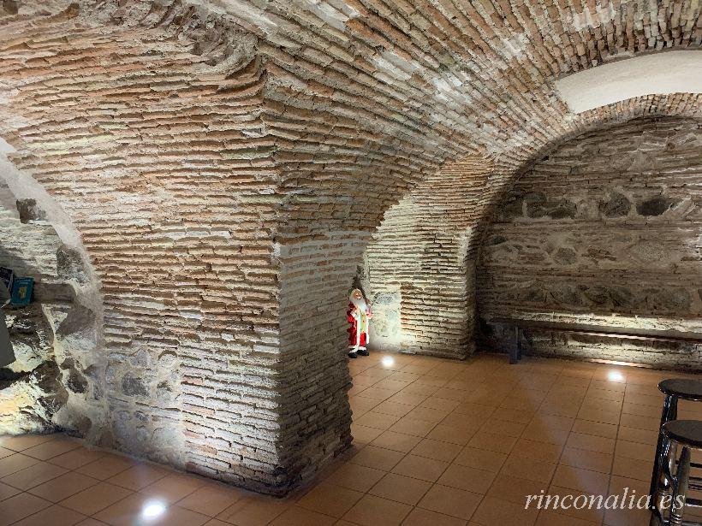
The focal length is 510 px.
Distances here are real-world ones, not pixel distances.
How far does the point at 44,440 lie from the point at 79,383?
2.49ft

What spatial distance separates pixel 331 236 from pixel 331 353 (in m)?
1.10

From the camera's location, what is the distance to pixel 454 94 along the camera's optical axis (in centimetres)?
375

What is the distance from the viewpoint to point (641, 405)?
5898 mm

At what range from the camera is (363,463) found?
4582mm

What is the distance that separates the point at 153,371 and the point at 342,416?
70.5 inches

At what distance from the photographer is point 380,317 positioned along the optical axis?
27.4 ft

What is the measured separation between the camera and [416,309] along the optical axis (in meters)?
8.05

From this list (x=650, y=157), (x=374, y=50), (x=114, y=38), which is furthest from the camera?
(x=650, y=157)

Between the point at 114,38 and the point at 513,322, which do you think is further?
the point at 513,322

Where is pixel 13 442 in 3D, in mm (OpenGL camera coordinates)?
(-3460, -1842, -5184)

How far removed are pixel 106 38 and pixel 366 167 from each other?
82.3 inches

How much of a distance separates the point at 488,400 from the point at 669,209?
3.75 m

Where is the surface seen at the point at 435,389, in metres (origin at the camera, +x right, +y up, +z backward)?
(1.09, -1.63, -6.52)

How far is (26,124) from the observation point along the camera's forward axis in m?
3.33

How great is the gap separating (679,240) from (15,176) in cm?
780

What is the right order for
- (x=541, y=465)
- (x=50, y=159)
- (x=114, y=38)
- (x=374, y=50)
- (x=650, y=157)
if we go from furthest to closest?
(x=650, y=157) > (x=541, y=465) > (x=50, y=159) > (x=374, y=50) > (x=114, y=38)

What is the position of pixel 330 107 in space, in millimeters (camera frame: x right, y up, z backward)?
(-127, 944, -3066)

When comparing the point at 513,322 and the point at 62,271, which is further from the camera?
the point at 513,322

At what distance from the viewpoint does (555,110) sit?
5.24 meters

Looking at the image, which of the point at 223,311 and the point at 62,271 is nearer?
the point at 223,311

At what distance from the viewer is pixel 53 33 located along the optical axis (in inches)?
89.3

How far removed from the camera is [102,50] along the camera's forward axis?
8.09 feet
